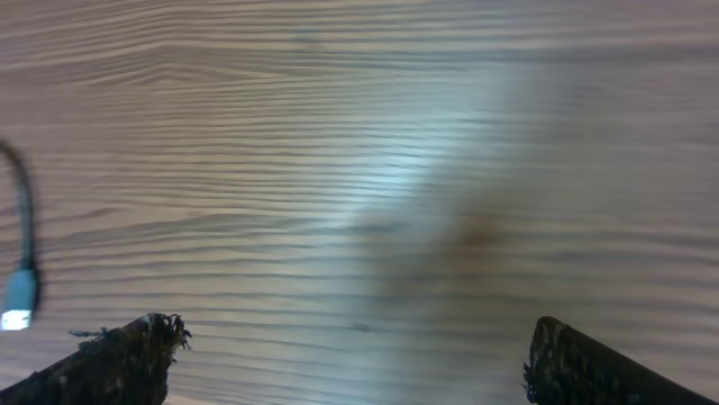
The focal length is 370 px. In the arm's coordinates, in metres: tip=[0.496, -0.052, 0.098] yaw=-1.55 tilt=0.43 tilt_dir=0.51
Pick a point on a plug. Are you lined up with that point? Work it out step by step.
Plug: at (20, 293)
Spot straight below the gripper: (397, 256)
Gap right in the image ≈ -0.271 m
Gap up in the image ≈ -0.041 m
Image right, in the arm's axes = (cos(yaw), sin(yaw)) = (cos(-1.55), sin(-1.55)) = (0.021, -1.000)
Image up, in the arm's axes = (-sin(yaw), cos(yaw)) = (1.000, 0.021)
Move = gap right × image right + gap up × image up = -0.271 × (0.021, -1.000) + (-0.041) × (1.000, 0.021) = (-0.047, 0.270) m
New position = tip + move = (0.496, -0.052) + (-0.047, 0.270) = (0.449, 0.218) m
Distance to move = √((-0.047)² + 0.270²) = 0.274 m
Lined up (within 0.02 m)? 0.274 ≥ 0.02, so no
